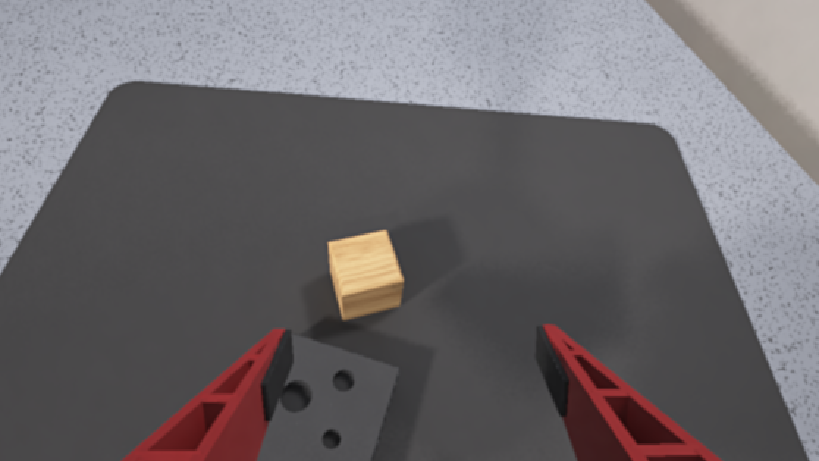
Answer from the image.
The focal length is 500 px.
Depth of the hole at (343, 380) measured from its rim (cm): 0.5
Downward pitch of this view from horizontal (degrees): 55
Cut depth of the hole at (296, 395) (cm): 0.7
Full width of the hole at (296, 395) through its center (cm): 1.2
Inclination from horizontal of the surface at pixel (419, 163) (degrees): 0
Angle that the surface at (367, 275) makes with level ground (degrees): 0
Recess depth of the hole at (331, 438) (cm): 0.5
